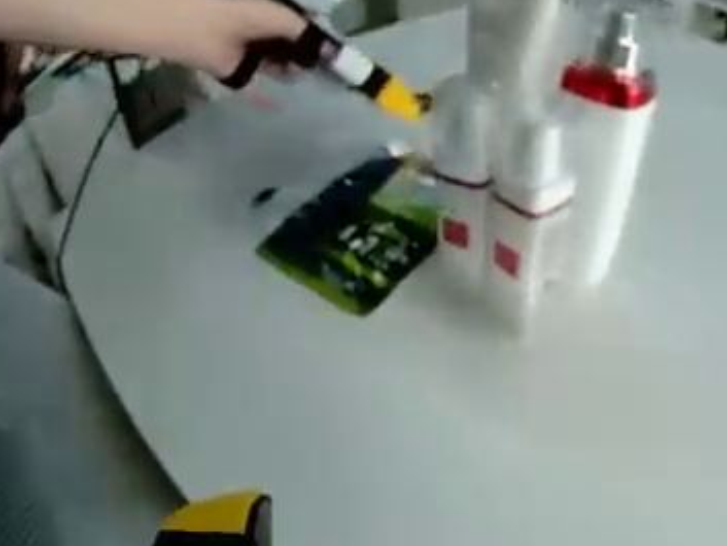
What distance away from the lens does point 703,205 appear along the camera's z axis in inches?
10.25

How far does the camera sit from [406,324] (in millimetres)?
234

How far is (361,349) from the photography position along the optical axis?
229mm

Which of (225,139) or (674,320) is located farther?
(225,139)

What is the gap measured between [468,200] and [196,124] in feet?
1.580

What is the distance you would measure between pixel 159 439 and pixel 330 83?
300 mm

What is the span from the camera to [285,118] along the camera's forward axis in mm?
478

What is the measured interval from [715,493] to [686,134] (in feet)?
1.218

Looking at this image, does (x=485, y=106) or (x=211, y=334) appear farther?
(x=211, y=334)

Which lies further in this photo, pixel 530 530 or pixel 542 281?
pixel 542 281

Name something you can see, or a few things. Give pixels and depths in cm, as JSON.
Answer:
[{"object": "red cap", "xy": [610, 87], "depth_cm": 14.3}, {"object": "green sachet", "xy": [353, 233], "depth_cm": 29.3}]

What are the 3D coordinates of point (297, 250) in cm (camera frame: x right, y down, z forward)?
(-4.5, -1.5, 29.6)

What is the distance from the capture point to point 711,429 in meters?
0.148

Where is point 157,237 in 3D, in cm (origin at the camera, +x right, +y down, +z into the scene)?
(-18.6, -3.3, 35.7)

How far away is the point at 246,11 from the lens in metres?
0.265

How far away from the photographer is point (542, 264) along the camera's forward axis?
177 millimetres

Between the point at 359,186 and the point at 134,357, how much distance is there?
0.674ft

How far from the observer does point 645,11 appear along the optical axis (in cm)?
155.1
